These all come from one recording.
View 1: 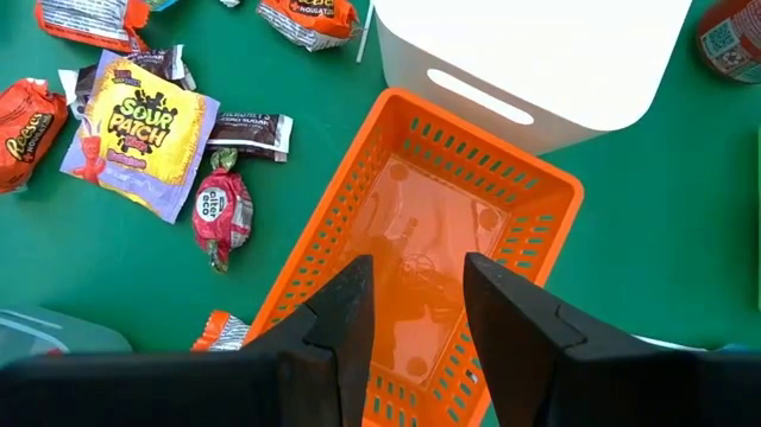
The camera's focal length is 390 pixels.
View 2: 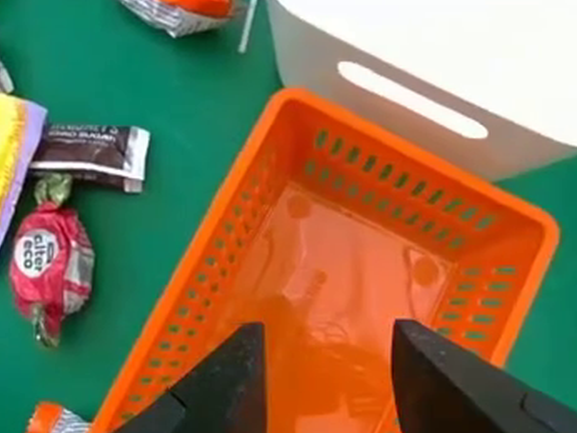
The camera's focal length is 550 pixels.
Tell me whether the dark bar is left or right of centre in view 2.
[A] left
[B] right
A
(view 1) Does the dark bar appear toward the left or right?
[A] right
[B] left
B
